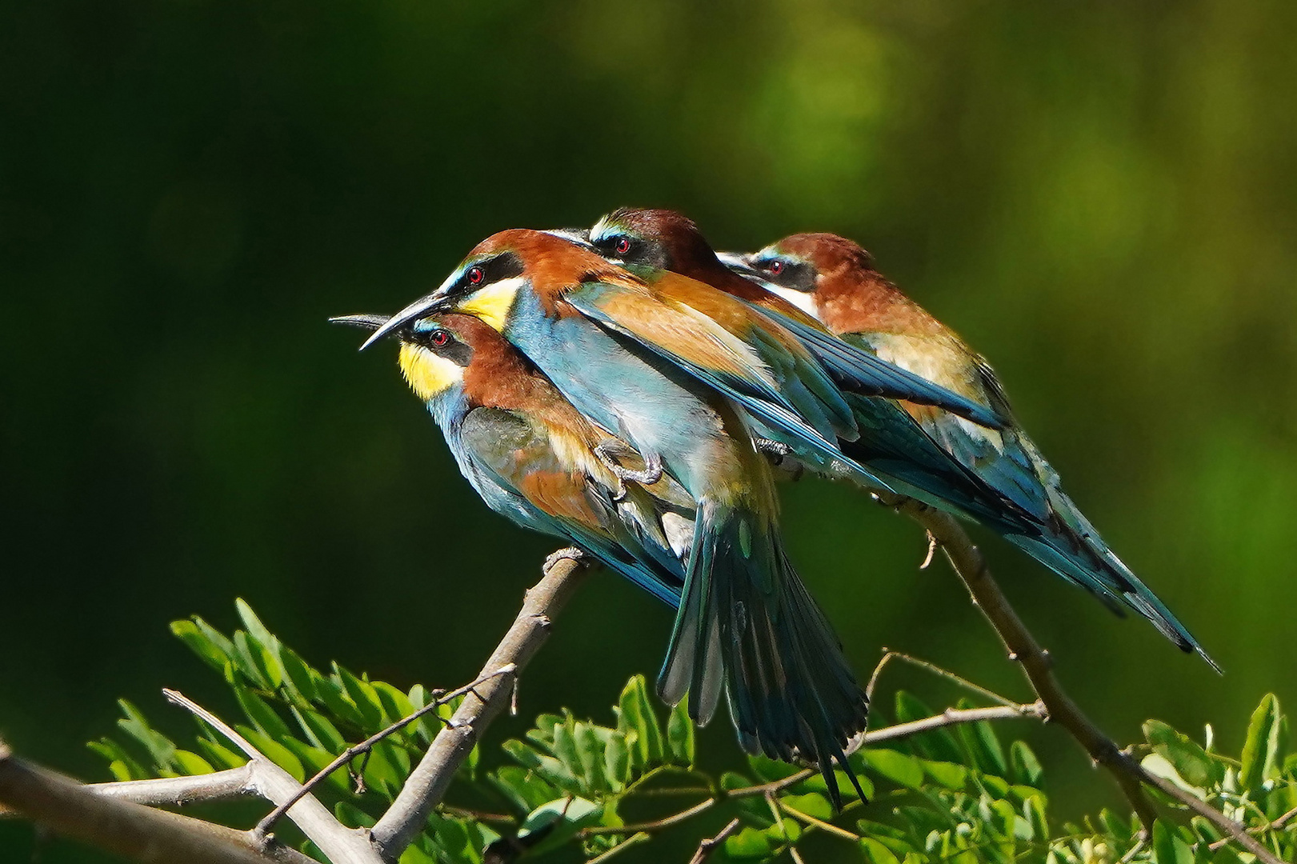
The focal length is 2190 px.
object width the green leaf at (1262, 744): 14 millimeters
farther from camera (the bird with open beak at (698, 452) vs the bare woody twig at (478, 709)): The bird with open beak
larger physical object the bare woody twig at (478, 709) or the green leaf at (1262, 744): The bare woody twig
